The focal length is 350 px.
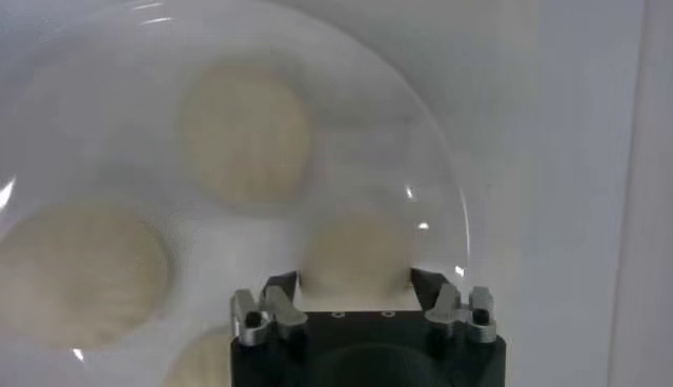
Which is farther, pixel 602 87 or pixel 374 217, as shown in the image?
pixel 602 87

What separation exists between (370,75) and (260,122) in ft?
0.248

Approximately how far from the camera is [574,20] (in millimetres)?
283

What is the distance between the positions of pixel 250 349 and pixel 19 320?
14.8 centimetres

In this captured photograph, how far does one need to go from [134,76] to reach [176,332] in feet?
0.507

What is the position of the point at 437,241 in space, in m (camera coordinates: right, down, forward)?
(0.070, 0.030, 0.247)

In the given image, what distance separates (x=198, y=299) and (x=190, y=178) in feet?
0.250

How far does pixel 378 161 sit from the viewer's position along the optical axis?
235 mm

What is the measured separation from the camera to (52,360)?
0.197 m

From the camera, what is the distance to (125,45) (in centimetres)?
18.3

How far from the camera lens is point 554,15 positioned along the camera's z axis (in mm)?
278

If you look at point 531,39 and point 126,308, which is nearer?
point 126,308

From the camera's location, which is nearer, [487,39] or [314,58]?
[314,58]

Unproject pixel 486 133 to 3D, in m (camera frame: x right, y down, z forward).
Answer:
(0.114, -0.052, 0.269)

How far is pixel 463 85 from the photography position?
0.261 meters

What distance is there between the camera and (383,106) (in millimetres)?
225

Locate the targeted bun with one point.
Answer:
[354,252]

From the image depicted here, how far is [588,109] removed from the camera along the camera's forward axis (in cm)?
29.2
